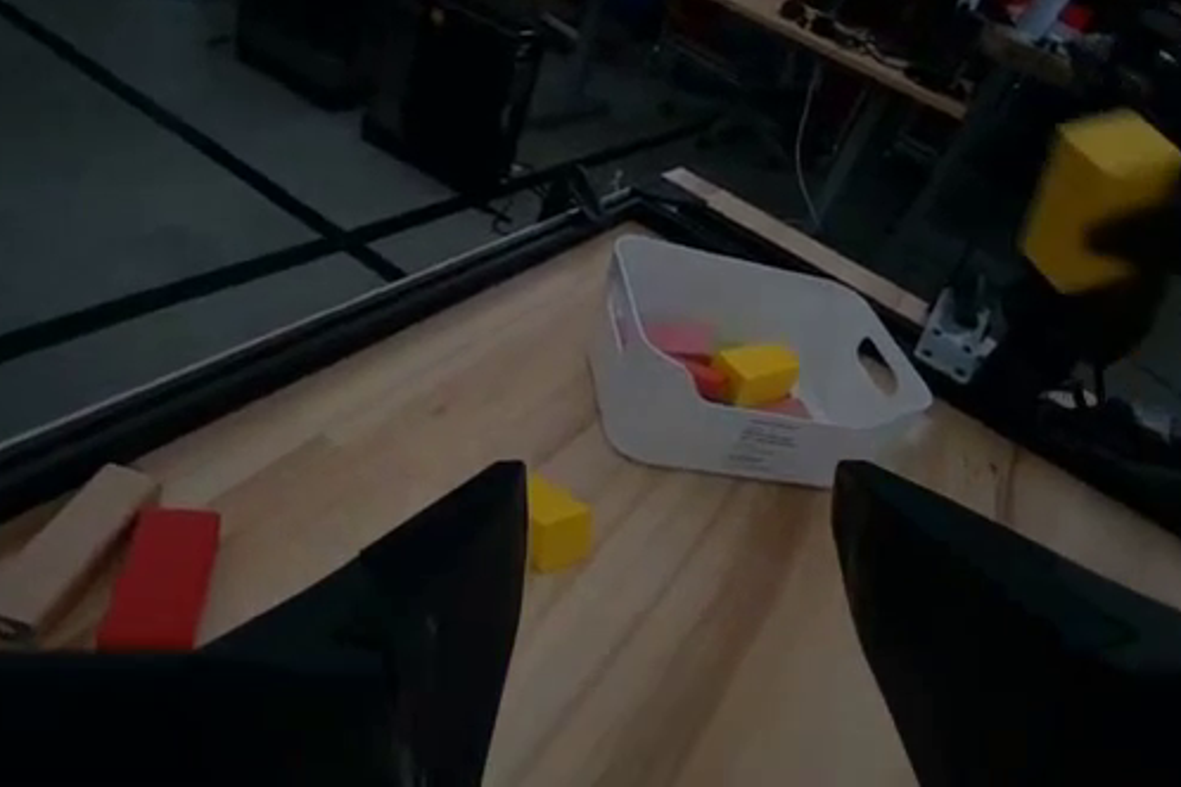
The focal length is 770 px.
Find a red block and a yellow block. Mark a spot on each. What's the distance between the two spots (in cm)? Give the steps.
Red block: at (160, 598), depth ≈ 28.9 cm
Yellow block: at (1113, 171), depth ≈ 27.2 cm
Difference in the image plane ≈ 38.5 cm
Depth difference = 28.9 − 27.2 = 1.7 cm
Total distance = √(difference in the image plane² + depth difference²) = √(38.5² + 1.7²) = 38.5 cm
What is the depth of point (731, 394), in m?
0.491
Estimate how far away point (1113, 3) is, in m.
2.429
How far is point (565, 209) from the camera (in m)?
0.689
